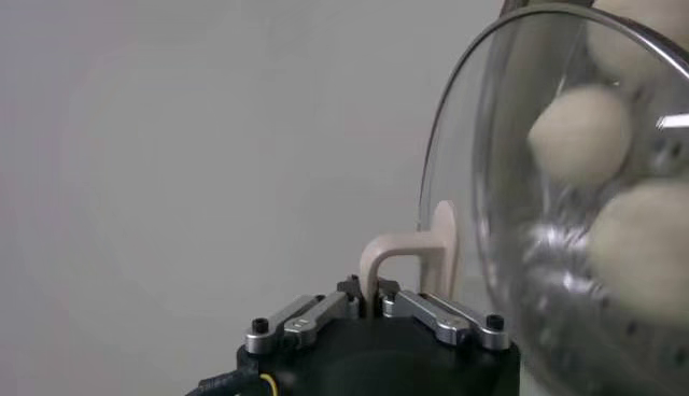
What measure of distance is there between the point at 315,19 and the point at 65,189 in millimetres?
457

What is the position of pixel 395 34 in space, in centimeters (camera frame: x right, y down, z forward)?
(6.7, -23.2, 49.2)

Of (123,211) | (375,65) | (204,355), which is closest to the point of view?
(375,65)

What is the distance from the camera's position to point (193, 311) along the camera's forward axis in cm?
56.6

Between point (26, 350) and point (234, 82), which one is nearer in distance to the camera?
point (234, 82)

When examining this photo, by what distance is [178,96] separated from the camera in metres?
0.510

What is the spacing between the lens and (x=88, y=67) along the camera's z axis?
505 millimetres

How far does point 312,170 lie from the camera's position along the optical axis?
0.525 metres

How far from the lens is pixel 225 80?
505 mm

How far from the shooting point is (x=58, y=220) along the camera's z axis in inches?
21.50

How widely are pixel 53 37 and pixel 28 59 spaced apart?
51 mm

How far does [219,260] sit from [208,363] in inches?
7.10

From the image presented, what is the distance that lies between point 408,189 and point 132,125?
418mm

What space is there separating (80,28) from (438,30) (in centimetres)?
50.6

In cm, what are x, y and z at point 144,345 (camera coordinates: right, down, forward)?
(-33.5, 23.8, 57.7)

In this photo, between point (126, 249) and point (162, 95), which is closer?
point (162, 95)

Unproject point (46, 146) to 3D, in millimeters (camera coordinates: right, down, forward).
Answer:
(-452, -82, 526)

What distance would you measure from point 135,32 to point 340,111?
31.1cm

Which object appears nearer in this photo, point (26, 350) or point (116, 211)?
point (116, 211)

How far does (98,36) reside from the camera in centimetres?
49.7

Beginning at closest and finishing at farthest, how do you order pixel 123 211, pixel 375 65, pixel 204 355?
pixel 375 65 → pixel 123 211 → pixel 204 355

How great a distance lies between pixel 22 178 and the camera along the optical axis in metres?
0.534

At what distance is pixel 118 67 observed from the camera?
50.4 centimetres
